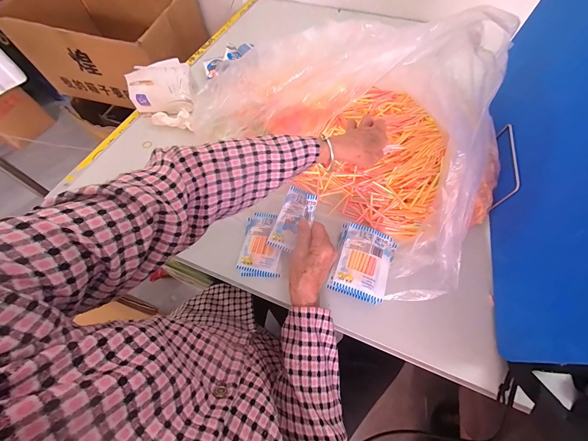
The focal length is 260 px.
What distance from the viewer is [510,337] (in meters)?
0.337

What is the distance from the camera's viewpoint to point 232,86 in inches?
17.19

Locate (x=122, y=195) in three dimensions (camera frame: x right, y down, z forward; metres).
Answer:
(-0.151, -0.022, 0.225)

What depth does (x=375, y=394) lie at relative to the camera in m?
0.525

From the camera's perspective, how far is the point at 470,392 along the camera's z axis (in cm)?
61.6

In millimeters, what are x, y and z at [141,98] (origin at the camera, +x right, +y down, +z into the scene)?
(-326, -261, 547)

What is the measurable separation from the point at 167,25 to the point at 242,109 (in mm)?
479

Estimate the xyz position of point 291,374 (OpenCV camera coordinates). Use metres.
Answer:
(-0.003, 0.193, 0.320)

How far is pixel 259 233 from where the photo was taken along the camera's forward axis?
435 millimetres

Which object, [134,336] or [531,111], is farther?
[531,111]

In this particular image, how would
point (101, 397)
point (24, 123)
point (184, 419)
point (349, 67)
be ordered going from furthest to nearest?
point (24, 123) → point (349, 67) → point (184, 419) → point (101, 397)

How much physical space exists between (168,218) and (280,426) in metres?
0.283

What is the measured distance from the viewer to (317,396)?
1.035ft

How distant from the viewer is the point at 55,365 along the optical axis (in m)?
0.158

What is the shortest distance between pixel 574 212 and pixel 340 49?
1.453ft

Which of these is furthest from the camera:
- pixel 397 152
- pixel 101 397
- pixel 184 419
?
pixel 397 152

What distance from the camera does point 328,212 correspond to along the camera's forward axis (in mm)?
456

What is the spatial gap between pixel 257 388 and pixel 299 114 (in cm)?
45.0

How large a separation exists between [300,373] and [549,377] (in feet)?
1.097

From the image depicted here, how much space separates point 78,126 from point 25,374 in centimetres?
185.6

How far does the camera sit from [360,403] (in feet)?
1.671

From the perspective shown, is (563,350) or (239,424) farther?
(563,350)

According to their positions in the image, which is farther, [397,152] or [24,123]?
[24,123]
